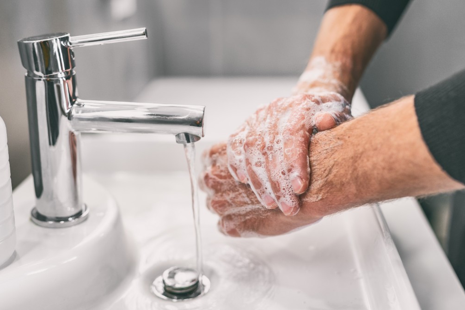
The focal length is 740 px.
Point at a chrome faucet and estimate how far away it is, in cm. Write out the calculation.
Location: (78, 118)
Opposite edges: (46, 227), (114, 31)
Size in the image = sqrt((114 - 46)**2 + (227 - 31)**2) = 207 px
True size ~ 17.4 cm
Distance from the camera = focal length * true size / size in the image = 740 * 17.4 / 207 = 62.2 cm
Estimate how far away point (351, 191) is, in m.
0.578
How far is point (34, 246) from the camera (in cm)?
62.1
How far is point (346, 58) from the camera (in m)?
0.857
